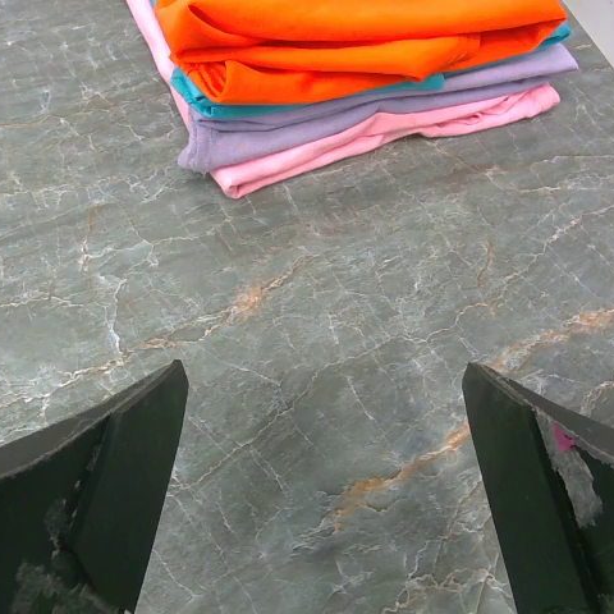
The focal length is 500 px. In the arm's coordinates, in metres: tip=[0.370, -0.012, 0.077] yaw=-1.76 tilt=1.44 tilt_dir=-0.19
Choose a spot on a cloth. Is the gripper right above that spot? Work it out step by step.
Cloth: pixel (250, 51)
Going straight down, the gripper lands at: (320, 444)
Gap right in the image ≈ -0.034 m
Gap up in the image ≈ 0.152 m
Image right, in the arm's axes = (cos(yaw), sin(yaw)) = (cos(-1.76), sin(-1.76)) = (-0.188, -0.982)
Image up, in the arm's axes = (-sin(yaw), cos(yaw)) = (0.982, -0.188)
Move = gap right * image right + gap up * image up = -0.034 * (-0.188, -0.982) + 0.152 * (0.982, -0.188) = (0.156, 0.005) m
Target = tip + move = (0.370, -0.012) + (0.156, 0.005) = (0.526, -0.007) m
Distance to move = sqrt(0.156^2 + 0.005^2) = 0.156 m
Lined up (within 0.02 m)? 0.156 >= 0.02, so no
